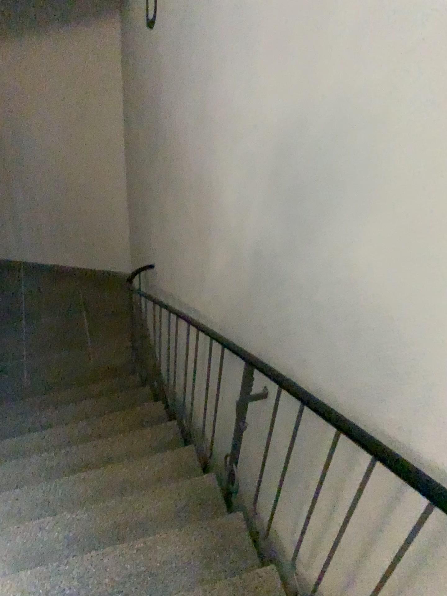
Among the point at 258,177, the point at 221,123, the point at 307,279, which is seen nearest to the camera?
the point at 307,279

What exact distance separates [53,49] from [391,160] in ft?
13.7

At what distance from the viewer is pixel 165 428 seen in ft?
10.5

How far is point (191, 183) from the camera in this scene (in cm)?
272

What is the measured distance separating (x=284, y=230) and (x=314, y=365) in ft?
1.52

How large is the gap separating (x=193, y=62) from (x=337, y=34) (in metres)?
1.35

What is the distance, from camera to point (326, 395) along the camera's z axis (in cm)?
155

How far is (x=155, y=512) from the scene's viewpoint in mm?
2281

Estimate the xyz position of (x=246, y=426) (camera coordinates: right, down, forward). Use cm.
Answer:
(11, 62, 229)

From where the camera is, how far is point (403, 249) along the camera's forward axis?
1103mm

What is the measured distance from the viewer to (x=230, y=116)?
6.62ft

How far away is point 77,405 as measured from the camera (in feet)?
12.1

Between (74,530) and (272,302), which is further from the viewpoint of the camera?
(74,530)

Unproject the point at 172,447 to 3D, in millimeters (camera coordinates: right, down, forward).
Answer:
(-297, 918, 2928)

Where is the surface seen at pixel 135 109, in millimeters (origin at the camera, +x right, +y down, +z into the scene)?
(-767, -1595, 4340)

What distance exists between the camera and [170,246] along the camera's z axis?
3.44 m

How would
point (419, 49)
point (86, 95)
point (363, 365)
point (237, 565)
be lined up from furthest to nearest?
point (86, 95)
point (237, 565)
point (363, 365)
point (419, 49)

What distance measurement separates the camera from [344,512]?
1.52 m

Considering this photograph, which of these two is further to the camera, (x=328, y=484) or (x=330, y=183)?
(x=328, y=484)

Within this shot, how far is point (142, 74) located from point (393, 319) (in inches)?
126

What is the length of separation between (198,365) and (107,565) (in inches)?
52.1

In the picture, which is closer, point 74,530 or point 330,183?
point 330,183

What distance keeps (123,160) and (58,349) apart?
198 cm
